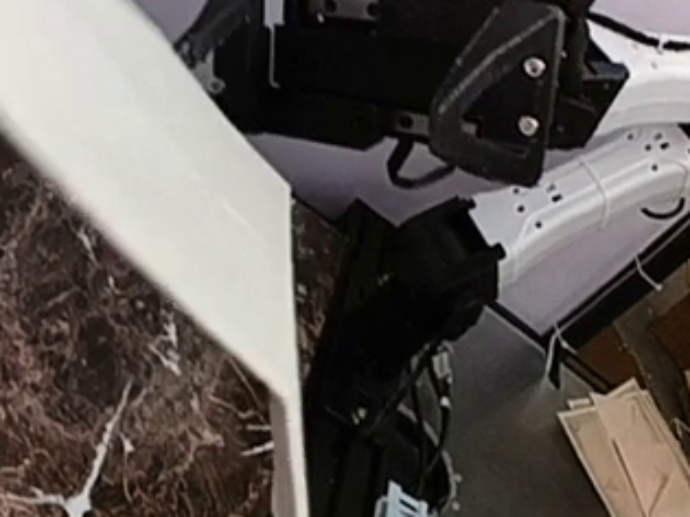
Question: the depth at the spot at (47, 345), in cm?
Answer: Maybe 43.7 centimetres.

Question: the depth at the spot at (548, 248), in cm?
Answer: Maybe 55.9 centimetres.

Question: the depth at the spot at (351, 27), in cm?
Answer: Maybe 29.8 centimetres.

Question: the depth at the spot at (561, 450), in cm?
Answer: Maybe 74.2 centimetres.

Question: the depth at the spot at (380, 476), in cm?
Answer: Maybe 54.9 centimetres.

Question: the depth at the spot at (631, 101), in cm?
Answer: Maybe 43.6 centimetres.

